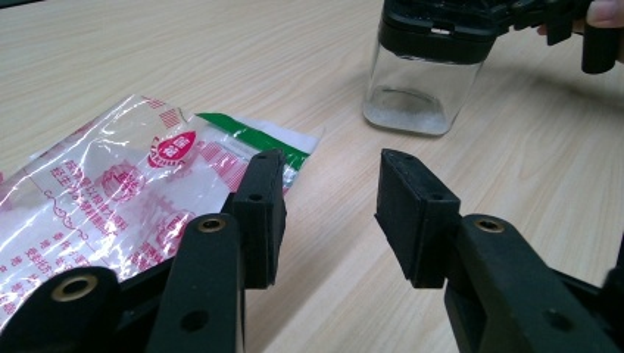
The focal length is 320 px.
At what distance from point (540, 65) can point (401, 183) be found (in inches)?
15.18

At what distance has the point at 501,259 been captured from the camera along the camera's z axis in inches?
2.46

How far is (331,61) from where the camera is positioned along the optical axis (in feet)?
1.10

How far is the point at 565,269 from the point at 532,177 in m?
0.08

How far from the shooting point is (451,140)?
10.23 inches

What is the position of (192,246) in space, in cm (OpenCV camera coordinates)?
(-2.5, 1.4, 6.6)

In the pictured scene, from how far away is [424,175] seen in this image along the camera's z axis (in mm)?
90

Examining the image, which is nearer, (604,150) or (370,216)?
(370,216)

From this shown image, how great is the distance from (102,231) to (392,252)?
0.15 metres

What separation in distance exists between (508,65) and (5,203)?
17.28 inches

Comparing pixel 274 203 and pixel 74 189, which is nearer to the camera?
pixel 274 203

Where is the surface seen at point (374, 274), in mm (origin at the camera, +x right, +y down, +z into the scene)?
(35, 54, 178)

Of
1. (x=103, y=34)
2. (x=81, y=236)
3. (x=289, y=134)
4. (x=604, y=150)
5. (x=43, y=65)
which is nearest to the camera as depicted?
(x=81, y=236)

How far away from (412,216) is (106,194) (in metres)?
0.14

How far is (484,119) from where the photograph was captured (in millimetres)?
283

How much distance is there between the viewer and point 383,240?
19.3 cm

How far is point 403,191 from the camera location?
0.286 ft

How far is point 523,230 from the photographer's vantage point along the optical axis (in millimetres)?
204

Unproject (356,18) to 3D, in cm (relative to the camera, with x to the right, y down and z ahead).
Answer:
(5.9, -20.8, 41.7)

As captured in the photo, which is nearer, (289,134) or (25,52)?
(289,134)

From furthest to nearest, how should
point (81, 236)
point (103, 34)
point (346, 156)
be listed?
point (103, 34) → point (346, 156) → point (81, 236)

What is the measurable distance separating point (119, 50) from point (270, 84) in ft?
0.53

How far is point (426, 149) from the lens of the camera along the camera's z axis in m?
0.25
